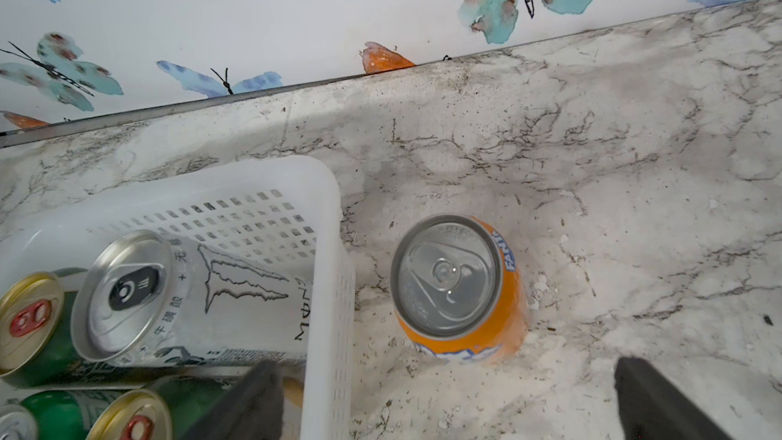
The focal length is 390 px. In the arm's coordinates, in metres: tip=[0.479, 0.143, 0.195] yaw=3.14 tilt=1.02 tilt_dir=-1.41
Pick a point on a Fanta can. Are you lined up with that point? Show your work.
Fanta can: pixel (458, 288)
Spot straight below the gripper: (512, 401)
Error right in the picture: about -0.010 m
Error up in the picture: about 0.039 m
Picture right, in the arm's axes = (cos(yaw), sin(yaw)) = (cos(3.14), sin(3.14)) = (-1.000, 0.002)
Picture up, in the arm's axes = (-sin(yaw), cos(yaw)) = (-0.002, -1.000)
Move = error right * picture right + error up * picture up = -0.010 * (-1.000, 0.002) + 0.039 * (-0.002, -1.000) = (0.010, -0.039) m
Target = tip + move = (0.479, 0.143) + (0.010, -0.039) = (0.489, 0.104) m
Distance to move = sqrt(0.010^2 + (-0.039)^2) = 0.040 m
Lined up (within 0.02 m)? 0.040 >= 0.02, so no
